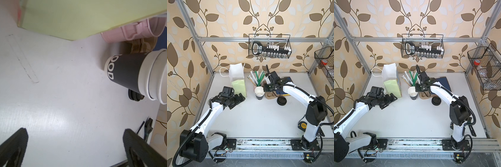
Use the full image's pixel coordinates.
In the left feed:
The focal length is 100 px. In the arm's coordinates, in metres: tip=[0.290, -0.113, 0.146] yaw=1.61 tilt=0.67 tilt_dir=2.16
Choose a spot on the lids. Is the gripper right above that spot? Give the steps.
Lids: pixel (133, 95)
Where the gripper would land: (37, 97)
Error right in the picture ~ 0.347 m
Error up in the picture ~ -0.050 m, ignoring height (the point only appears above the landing spot because of the viewpoint)
Picture right, in the arm's axes = (cos(yaw), sin(yaw)) = (cos(1.61), sin(1.61)) = (-0.039, 0.999)
Picture up, in the arm's axes = (-sin(yaw), cos(yaw)) = (-0.999, -0.039)
Move = error right * picture right + error up * picture up = 0.347 * (-0.039, 0.999) + (-0.050) * (-0.999, -0.039) = (0.036, 0.349) m
New position = tip + move = (0.290, -0.113) + (0.036, 0.349) = (0.326, 0.236) m
Distance to move = sqrt(0.036**2 + 0.349**2) = 0.351 m
Lined up (within 0.02 m)? 0.351 >= 0.02, so no
